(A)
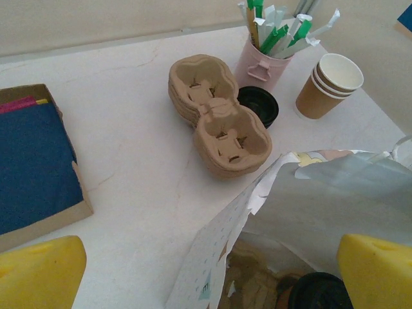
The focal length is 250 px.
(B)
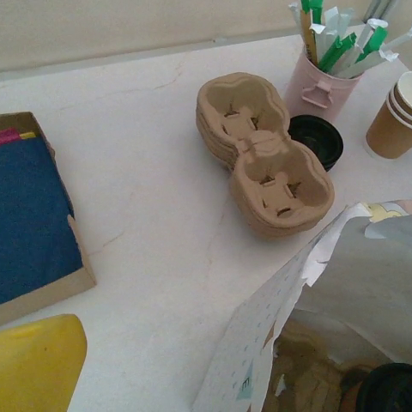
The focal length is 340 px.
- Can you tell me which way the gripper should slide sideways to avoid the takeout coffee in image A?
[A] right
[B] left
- [B] left
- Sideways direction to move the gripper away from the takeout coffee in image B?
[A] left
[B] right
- [A] left
